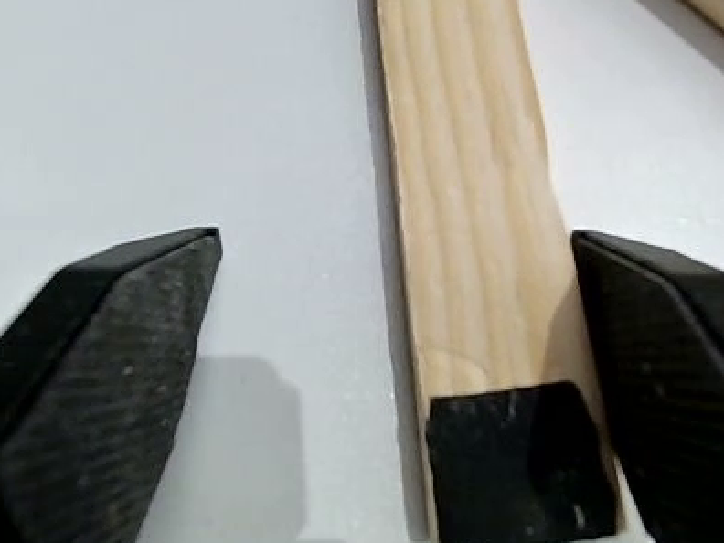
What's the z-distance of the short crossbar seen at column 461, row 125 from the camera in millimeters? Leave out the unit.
98
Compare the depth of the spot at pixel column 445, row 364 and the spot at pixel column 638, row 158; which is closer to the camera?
spot at pixel column 445, row 364
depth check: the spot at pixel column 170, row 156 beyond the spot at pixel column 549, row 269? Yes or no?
yes
